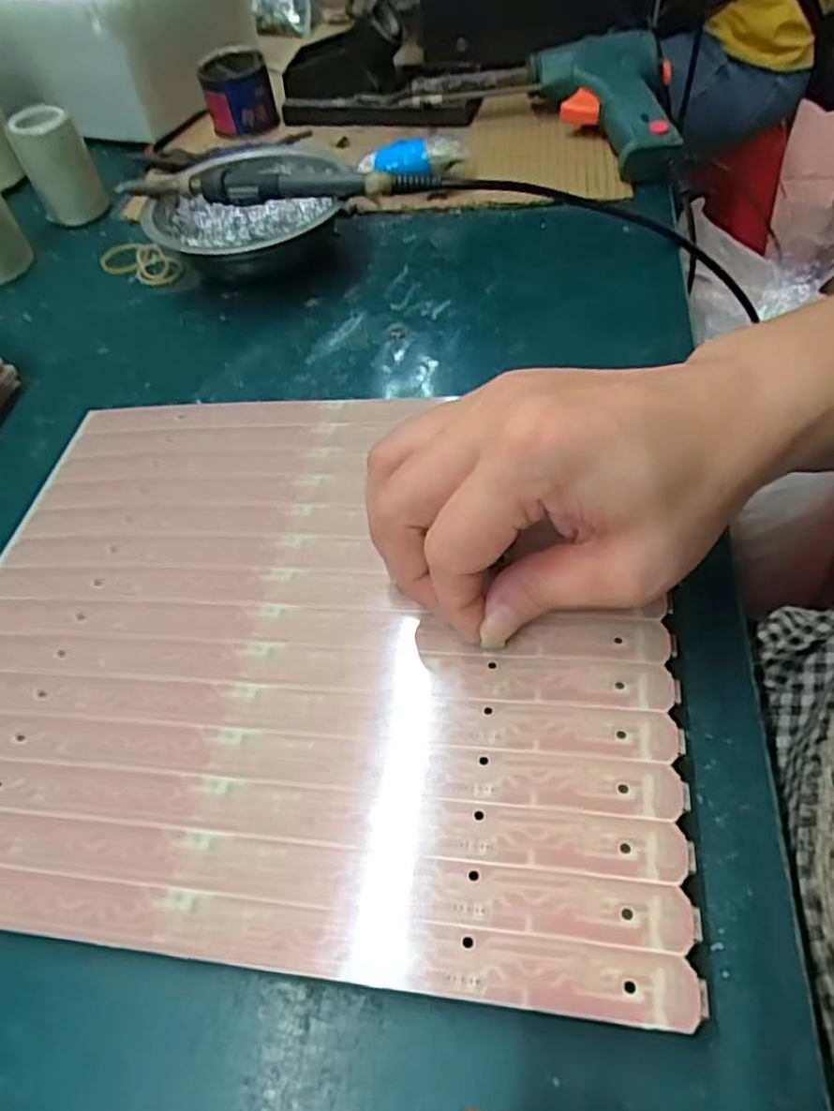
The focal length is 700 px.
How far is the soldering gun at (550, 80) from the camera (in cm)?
48.9
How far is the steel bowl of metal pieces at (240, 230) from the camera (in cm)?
43.4
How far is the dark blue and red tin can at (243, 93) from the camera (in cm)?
52.7
